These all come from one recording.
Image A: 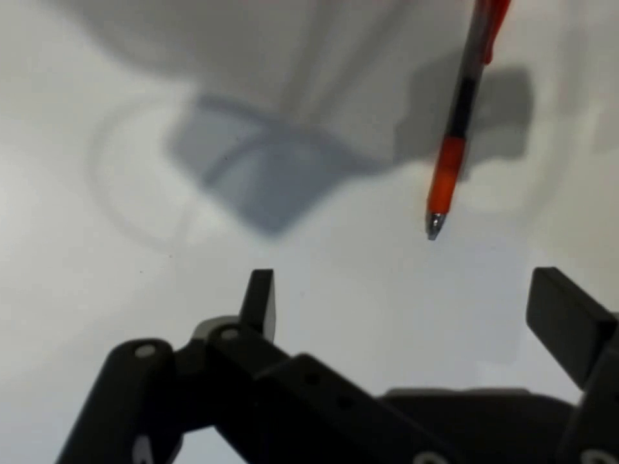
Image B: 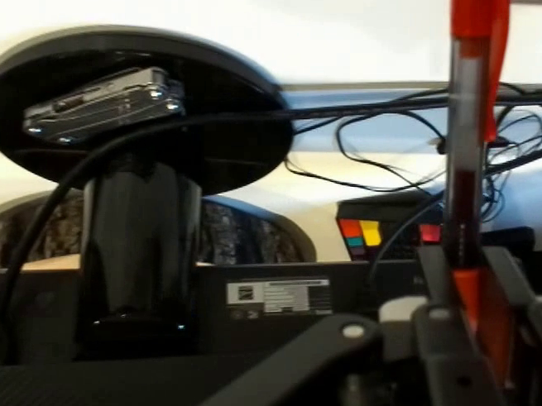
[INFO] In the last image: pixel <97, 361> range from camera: 14.5 inches
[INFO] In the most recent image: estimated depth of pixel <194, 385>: 14.1 inches
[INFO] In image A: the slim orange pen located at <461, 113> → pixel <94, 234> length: 7.5 inches
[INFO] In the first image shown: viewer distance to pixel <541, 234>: 10.4 inches
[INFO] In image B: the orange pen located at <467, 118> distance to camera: 6.0 inches
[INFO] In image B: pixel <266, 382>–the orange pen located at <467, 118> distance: 3.4 inches
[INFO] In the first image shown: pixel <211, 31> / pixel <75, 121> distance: 2.9 inches
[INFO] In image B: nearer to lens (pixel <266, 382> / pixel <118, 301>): pixel <266, 382>
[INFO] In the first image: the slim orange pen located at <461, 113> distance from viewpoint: 9.0 inches
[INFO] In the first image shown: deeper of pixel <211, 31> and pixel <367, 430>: pixel <211, 31>
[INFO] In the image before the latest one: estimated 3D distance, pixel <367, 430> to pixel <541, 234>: 8.9 inches
